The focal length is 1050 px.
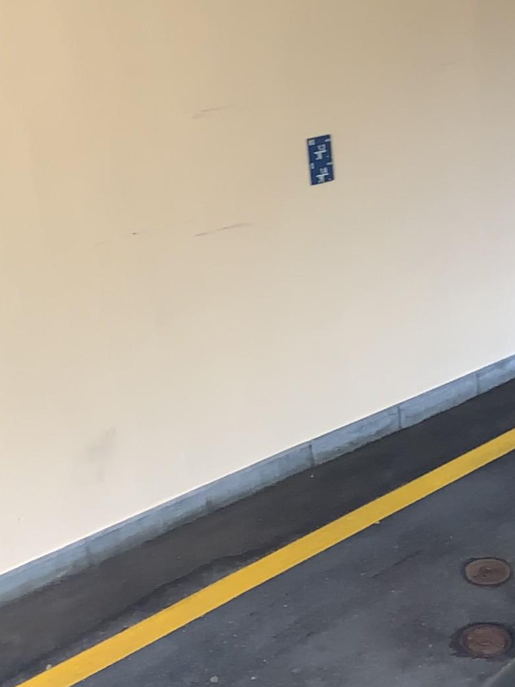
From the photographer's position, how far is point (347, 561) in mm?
4595

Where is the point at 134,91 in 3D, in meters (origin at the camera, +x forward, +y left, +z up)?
(4.43, 0.51, 1.06)

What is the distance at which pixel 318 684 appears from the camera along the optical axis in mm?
3808

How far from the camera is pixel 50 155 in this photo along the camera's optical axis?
4.29 metres

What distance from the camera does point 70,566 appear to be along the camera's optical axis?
4.74m

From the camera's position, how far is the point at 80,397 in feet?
15.1

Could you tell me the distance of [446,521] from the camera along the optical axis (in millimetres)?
4790

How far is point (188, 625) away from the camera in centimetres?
427

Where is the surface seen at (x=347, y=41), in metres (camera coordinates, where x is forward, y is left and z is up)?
(4.94, -0.43, 1.44)

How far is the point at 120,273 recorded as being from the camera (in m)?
4.60

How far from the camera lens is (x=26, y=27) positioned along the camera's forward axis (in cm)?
411
